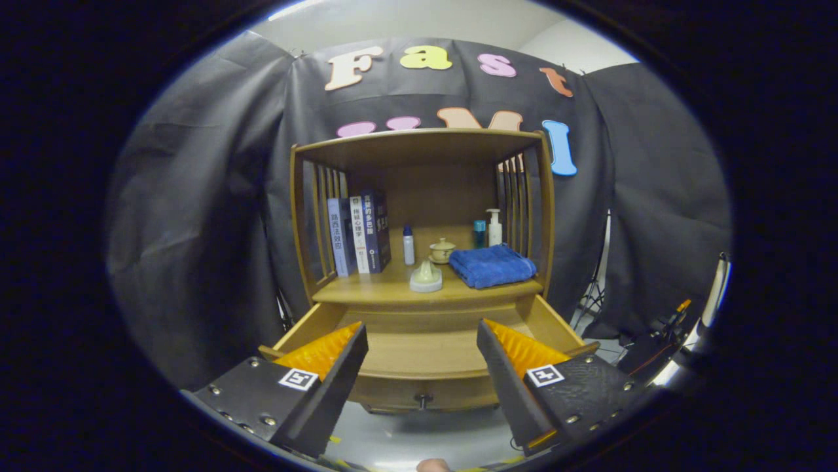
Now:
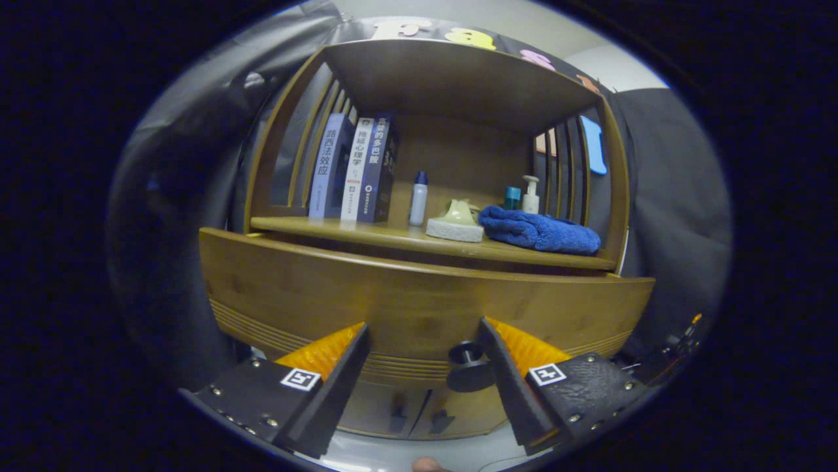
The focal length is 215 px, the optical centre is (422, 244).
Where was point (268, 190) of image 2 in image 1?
[313, 275]
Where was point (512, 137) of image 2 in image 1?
[477, 168]
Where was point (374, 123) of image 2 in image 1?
[362, 200]
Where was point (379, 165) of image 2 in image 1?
[374, 234]
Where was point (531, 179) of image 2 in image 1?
[493, 212]
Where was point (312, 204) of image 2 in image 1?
[338, 268]
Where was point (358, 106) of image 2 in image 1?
[344, 171]
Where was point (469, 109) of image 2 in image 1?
[433, 160]
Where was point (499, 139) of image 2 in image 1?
[465, 175]
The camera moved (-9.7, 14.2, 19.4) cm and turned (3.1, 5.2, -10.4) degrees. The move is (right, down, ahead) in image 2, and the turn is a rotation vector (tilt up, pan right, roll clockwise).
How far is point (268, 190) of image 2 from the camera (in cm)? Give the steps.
Match in image 1: (313, 275)
Lens distortion: too large to triangulate
Depth by eye: about 23.0 cm
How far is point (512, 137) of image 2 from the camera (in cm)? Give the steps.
Match in image 1: (477, 168)
Lens distortion: too large to triangulate
Depth by eye: about 53.4 cm
